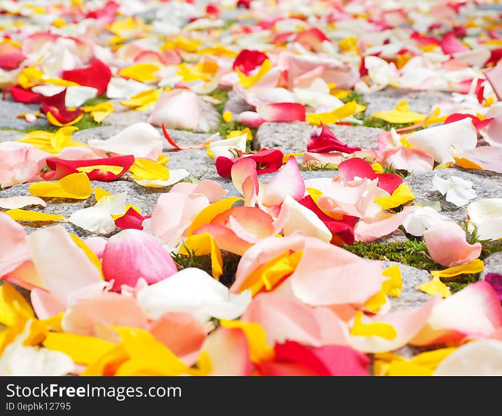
Does the magenta petal at 136,259 stretch wider than 17 millimeters? Yes or no?
Answer:
Yes
From the camera, how far is the magenta petal at 136,259?
Answer:
~474 millimeters
Depth of the yellow rose petal at 78,346 from the viewer?
Answer:
~433 millimeters
